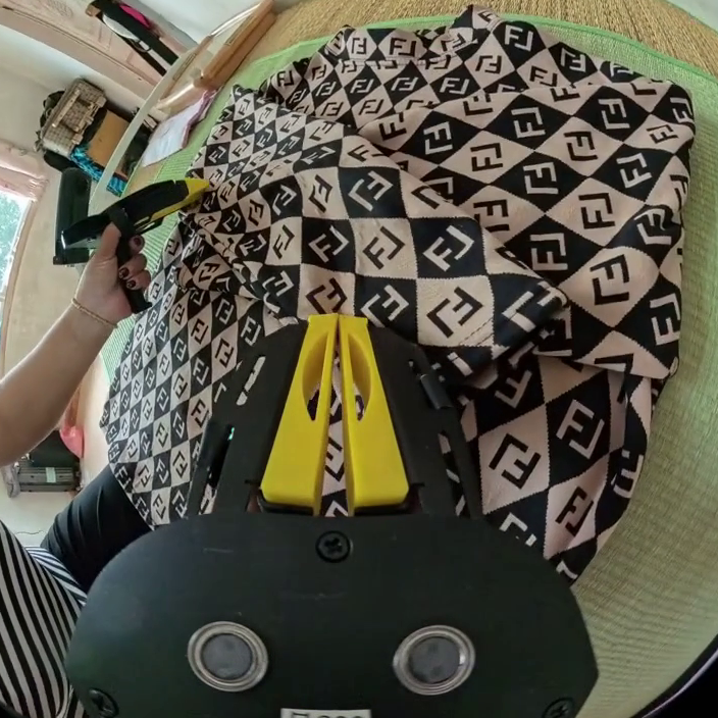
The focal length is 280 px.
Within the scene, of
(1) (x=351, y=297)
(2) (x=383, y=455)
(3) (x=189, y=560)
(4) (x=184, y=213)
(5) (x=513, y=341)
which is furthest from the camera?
(4) (x=184, y=213)

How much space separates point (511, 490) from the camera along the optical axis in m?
0.148

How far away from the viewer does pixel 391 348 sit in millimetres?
103

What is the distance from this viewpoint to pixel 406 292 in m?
0.167

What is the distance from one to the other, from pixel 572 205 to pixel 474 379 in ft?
0.423

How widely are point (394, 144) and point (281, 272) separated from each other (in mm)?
143

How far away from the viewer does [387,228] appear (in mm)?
173

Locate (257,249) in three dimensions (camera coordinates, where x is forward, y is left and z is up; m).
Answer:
(0.229, 0.089, 0.096)

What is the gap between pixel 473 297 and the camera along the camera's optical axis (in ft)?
0.480

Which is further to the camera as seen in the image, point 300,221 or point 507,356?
point 300,221

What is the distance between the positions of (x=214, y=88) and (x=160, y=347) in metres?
0.614

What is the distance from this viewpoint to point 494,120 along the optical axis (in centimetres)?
15.4

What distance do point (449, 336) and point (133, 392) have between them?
452mm

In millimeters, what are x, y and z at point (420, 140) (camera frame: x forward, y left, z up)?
(182, -53, 171)

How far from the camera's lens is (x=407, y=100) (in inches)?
7.79

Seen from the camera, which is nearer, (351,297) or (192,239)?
(351,297)

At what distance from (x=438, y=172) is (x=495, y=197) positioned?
0.048 meters

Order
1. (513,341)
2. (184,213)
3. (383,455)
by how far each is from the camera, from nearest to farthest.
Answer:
(383,455), (513,341), (184,213)

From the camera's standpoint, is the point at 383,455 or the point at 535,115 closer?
the point at 383,455

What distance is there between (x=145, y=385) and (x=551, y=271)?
1.557 feet

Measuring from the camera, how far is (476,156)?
0.164 metres

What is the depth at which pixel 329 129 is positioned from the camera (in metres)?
0.210

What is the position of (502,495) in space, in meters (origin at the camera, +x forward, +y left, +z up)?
(0.150, -0.086, -0.082)
